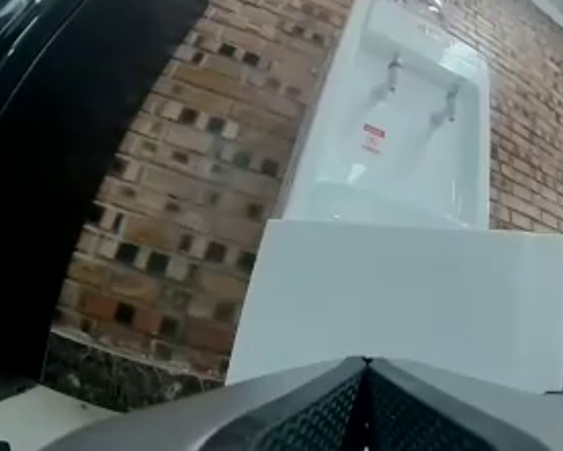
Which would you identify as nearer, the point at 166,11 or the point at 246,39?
the point at 166,11

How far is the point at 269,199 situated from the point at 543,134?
4.031 feet

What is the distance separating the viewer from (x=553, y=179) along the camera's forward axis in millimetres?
954

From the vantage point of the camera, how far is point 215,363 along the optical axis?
648 mm

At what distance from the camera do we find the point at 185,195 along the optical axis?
0.717m

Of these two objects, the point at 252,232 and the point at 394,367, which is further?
the point at 252,232

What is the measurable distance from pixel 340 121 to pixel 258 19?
26.87 inches

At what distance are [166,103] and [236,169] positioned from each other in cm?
24.7

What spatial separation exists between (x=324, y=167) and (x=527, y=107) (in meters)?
1.274

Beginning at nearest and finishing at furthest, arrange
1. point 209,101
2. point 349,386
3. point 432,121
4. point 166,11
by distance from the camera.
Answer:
point 349,386, point 432,121, point 166,11, point 209,101

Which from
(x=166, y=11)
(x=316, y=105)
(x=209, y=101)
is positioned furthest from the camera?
(x=209, y=101)

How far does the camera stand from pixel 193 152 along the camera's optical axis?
29.12 inches

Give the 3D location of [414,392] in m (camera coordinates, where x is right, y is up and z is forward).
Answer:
(0.036, -0.050, 0.078)

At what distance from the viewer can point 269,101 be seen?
0.802 meters

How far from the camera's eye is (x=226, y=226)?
28.26 inches

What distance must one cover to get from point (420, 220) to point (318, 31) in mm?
817

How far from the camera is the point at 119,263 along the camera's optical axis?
663 mm

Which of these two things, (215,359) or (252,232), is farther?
(252,232)

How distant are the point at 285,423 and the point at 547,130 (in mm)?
1581

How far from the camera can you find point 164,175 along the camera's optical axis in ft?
2.359

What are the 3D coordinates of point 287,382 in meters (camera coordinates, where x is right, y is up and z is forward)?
(0.000, -0.049, 0.093)

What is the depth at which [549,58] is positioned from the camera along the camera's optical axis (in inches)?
45.91

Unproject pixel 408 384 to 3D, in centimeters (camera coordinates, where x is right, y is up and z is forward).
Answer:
(3.7, -5.0, 8.3)
